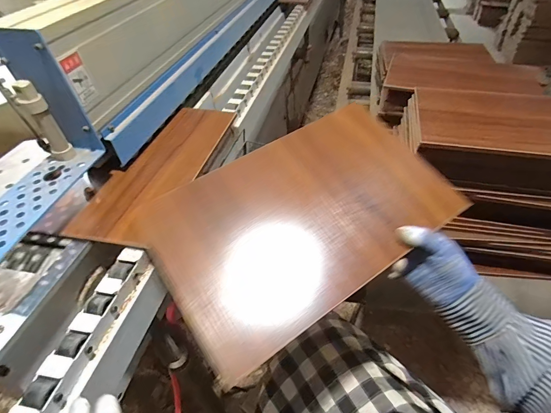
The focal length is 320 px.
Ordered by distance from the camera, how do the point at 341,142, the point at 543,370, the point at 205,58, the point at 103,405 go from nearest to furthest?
the point at 103,405 < the point at 543,370 < the point at 341,142 < the point at 205,58

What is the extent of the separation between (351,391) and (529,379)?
0.248 m

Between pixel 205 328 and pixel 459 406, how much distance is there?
1207mm

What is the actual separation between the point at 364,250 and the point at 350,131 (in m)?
0.190

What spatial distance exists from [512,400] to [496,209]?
0.349 m

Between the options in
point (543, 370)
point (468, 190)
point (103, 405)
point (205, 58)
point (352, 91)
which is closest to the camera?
point (103, 405)

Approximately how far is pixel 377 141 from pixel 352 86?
107.4cm

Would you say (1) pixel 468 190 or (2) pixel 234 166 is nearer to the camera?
(2) pixel 234 166

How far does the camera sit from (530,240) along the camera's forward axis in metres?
0.592

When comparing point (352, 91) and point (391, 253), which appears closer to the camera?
point (391, 253)

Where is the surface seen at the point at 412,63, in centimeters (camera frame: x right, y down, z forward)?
(44.7, -46.5, 100.8)

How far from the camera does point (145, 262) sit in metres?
0.482

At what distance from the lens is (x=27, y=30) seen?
0.423m

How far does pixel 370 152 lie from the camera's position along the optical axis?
0.452 m

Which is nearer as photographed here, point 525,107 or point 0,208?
point 0,208

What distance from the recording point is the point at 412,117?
0.628 m

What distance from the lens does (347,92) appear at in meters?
1.405

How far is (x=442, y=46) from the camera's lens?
1.115 meters

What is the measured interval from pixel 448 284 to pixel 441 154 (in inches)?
10.21

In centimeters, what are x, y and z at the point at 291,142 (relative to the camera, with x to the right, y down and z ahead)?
(2.5, -9.2, 46.7)

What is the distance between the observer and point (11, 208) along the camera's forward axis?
0.466 meters

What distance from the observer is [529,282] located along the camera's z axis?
0.625 m

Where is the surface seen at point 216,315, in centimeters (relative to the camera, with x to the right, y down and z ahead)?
(-6.1, 11.6, 35.1)
